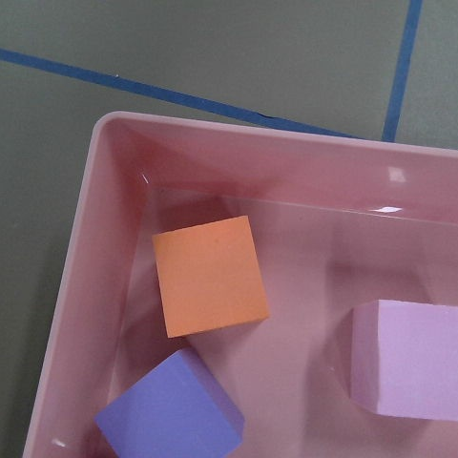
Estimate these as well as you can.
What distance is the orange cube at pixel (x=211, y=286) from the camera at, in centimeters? 26.8 centimeters
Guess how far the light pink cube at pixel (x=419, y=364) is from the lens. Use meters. 0.251 meters
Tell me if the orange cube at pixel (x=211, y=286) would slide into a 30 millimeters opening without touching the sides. Nope
